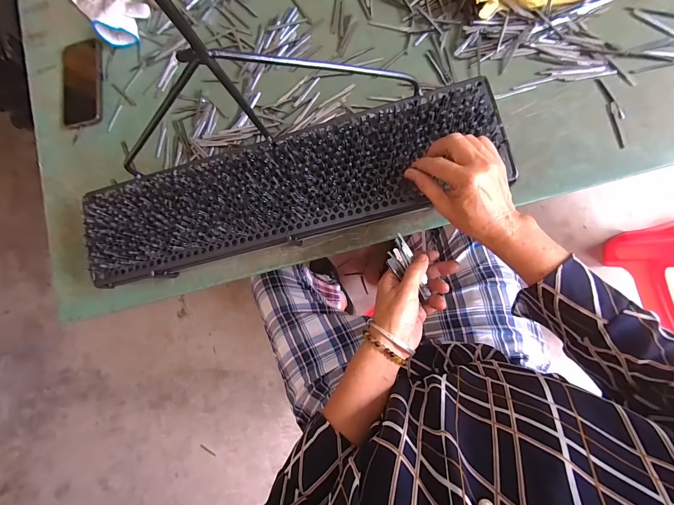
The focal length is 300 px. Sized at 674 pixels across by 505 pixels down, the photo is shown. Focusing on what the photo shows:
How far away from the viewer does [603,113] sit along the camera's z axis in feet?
1.411

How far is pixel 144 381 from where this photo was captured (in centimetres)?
116.4

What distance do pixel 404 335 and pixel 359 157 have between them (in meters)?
0.228

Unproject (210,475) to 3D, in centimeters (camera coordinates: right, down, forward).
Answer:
(-46.2, 81.3, 109.8)

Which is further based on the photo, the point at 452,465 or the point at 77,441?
the point at 77,441

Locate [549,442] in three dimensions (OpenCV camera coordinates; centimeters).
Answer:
(15.4, 13.8, 21.9)

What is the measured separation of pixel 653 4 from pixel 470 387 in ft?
2.008

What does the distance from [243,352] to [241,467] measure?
0.399 m

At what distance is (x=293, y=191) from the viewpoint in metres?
0.403

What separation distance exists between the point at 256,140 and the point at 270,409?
990 millimetres

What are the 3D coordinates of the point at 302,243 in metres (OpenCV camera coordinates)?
(-0.054, -0.014, 0.468)

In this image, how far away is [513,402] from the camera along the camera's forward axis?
0.874ft

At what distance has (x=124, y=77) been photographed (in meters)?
0.560

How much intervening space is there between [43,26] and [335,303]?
86.3cm

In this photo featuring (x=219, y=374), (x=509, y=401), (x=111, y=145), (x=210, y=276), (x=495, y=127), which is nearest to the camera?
(x=509, y=401)

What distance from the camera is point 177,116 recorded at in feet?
1.727

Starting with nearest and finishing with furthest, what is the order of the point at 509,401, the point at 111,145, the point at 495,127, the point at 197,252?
1. the point at 509,401
2. the point at 495,127
3. the point at 197,252
4. the point at 111,145

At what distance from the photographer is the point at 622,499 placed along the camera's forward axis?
0.591 ft

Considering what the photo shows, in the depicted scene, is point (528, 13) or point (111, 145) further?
point (111, 145)

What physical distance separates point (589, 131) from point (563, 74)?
0.298ft

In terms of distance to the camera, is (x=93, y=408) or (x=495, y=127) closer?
(x=495, y=127)

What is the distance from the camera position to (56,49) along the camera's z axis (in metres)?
0.589

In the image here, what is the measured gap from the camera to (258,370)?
1.139 metres
